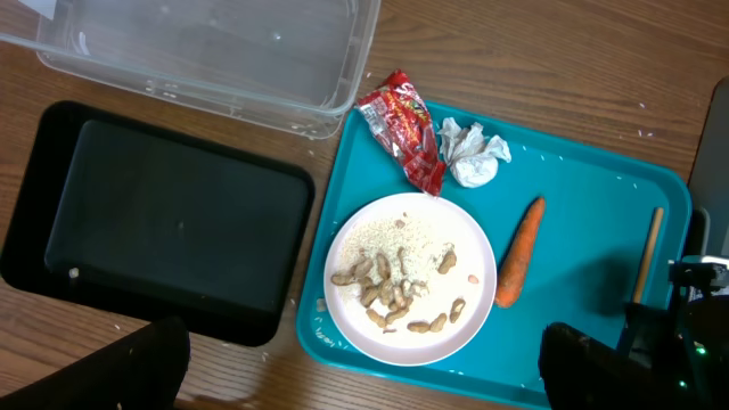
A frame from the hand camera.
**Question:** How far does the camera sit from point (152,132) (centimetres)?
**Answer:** 38.8

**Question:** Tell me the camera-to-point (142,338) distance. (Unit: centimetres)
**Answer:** 7.7

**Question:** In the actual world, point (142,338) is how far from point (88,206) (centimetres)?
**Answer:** 39.9

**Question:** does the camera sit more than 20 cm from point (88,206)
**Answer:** Yes.

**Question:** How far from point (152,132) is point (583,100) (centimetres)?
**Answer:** 48.5

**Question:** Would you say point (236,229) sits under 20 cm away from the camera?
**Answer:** No.

